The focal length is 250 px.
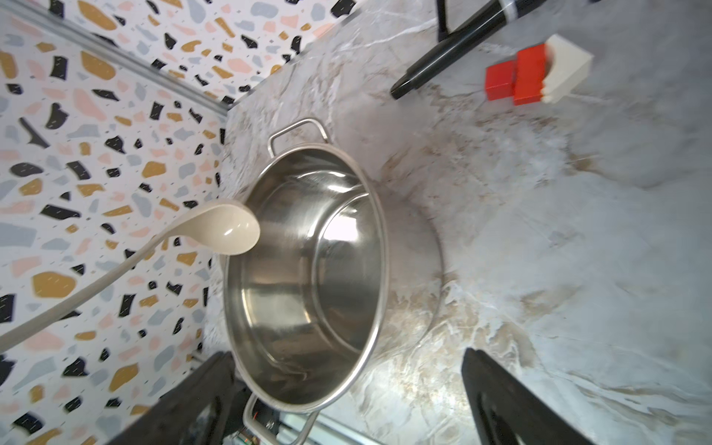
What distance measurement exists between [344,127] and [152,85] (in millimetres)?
632

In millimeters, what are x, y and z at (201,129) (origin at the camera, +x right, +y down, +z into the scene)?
(-483, -277, 809)

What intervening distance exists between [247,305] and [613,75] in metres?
0.49

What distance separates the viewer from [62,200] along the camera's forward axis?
0.56 metres

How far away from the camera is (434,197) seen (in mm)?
354

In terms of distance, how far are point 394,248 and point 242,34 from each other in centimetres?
66.4

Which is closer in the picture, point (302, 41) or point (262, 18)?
point (262, 18)

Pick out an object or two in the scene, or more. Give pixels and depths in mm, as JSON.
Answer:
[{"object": "spoon", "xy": [233, 231], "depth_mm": 277}]

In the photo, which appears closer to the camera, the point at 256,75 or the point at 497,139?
the point at 497,139

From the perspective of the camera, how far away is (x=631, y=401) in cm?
21.8

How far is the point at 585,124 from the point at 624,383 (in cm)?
23.4

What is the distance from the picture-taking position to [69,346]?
55.2cm

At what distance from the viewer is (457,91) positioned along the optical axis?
0.35m

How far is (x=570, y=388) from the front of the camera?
0.797ft

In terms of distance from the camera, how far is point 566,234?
0.852 feet

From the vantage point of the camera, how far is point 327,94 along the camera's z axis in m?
0.53

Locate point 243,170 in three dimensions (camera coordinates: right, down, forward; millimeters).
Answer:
(-304, -135, 706)
